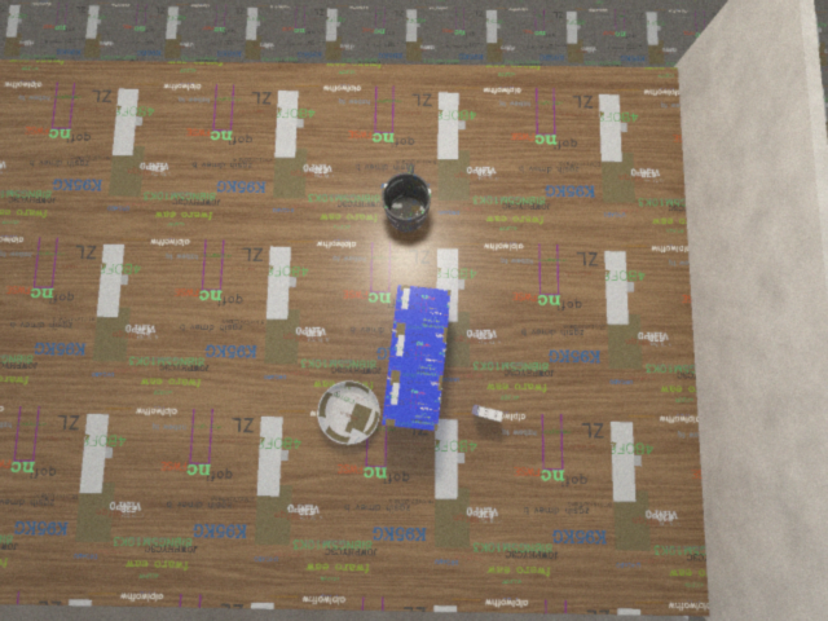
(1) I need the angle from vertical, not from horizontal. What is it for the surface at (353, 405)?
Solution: Approx. 90 deg
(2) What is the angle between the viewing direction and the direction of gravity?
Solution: Approx. 8 deg
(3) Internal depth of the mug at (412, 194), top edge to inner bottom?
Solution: Approx. 102 mm
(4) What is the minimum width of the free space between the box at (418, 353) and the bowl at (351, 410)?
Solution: Approx. 13 mm
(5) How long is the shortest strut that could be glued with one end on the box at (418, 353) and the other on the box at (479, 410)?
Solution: Approx. 70 mm
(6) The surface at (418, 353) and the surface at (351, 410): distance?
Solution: Approx. 223 mm
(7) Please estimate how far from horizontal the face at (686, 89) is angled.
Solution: Approx. 89 deg
